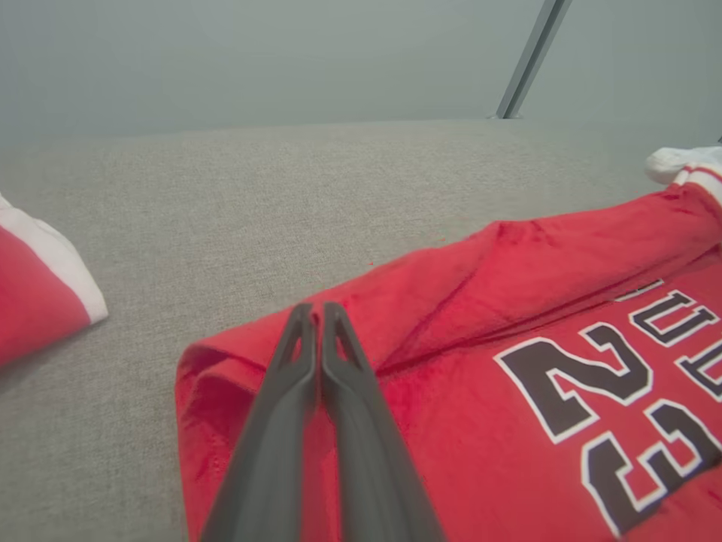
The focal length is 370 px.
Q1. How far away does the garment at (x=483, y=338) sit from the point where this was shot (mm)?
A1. 180 mm.

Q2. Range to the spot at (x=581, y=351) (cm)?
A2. 18.8 cm.

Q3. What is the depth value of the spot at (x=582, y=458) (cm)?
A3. 15.1 cm.

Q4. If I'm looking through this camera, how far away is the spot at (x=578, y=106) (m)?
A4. 0.898 m.

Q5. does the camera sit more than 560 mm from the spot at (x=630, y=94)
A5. Yes.

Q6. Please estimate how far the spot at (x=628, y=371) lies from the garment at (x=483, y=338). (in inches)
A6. 2.9 in.

